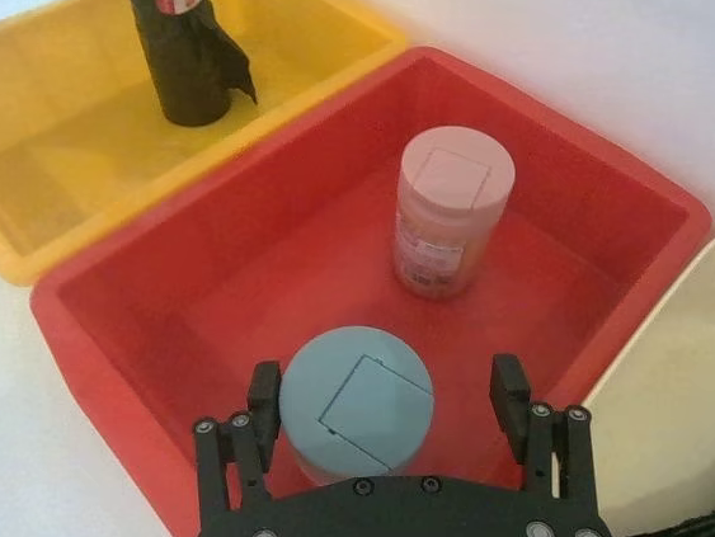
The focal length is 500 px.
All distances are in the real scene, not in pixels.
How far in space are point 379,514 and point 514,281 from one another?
191 mm

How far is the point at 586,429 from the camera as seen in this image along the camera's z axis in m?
0.143

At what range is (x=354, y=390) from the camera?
0.158 m

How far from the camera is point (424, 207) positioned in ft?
0.688

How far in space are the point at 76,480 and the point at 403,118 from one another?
0.252m

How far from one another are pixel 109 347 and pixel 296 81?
226 mm

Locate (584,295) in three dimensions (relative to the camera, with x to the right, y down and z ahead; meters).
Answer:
(0.123, 0.014, 0.268)

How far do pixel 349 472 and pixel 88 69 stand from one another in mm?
317

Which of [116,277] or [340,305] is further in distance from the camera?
[340,305]

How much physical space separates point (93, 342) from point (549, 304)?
216mm

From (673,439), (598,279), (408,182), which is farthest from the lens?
(598,279)

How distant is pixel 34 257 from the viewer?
20.0cm

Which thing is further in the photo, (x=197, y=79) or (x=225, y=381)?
(x=197, y=79)

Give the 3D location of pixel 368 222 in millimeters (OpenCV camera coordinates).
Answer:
(7, -27, 295)

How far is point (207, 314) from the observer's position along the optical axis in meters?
0.263

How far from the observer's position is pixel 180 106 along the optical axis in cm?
32.3

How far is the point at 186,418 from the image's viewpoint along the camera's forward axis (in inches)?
9.34

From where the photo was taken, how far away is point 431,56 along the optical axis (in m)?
0.279

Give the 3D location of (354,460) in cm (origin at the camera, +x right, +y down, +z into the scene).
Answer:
(-0.1, 5.7, 14.8)

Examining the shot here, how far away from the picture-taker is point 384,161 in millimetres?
313

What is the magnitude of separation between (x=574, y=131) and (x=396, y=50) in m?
0.108

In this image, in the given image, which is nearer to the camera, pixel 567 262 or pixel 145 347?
pixel 145 347

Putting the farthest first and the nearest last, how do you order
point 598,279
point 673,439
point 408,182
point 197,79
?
point 197,79 → point 598,279 → point 673,439 → point 408,182
